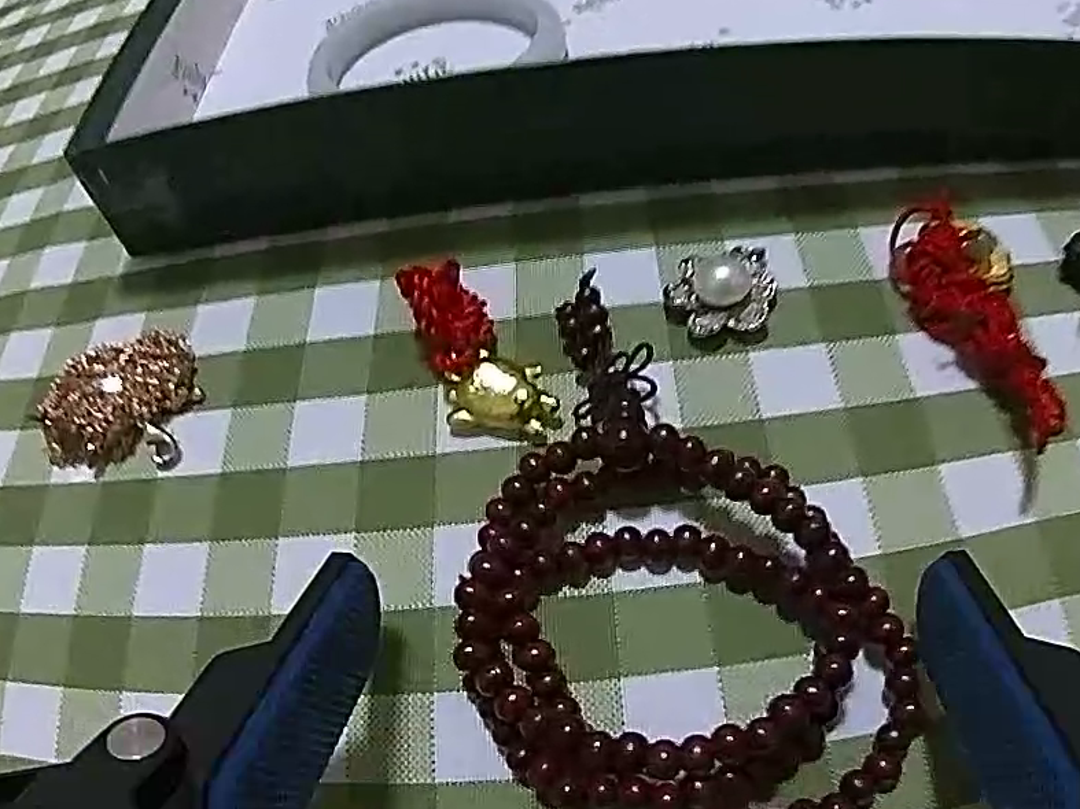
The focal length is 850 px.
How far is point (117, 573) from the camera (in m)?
0.128
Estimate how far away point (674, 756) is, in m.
0.105
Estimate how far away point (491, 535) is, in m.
0.128
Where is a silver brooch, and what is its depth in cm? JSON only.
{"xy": [722, 290], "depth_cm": 15.7}
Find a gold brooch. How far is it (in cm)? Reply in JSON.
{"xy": [113, 401], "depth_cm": 14.3}
